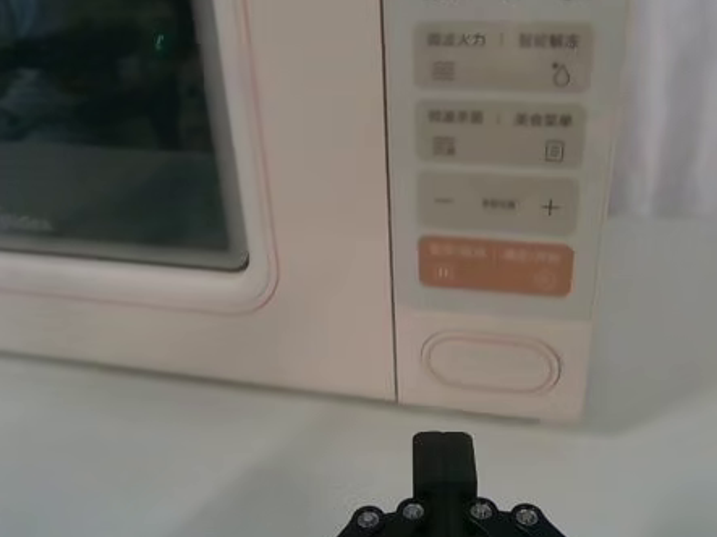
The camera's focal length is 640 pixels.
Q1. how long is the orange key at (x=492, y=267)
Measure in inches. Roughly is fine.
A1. 2

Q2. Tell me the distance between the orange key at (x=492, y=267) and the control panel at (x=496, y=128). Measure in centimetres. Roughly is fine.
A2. 6

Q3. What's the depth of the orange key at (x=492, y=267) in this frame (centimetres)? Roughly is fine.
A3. 25

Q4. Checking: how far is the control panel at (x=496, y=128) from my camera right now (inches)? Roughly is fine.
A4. 9

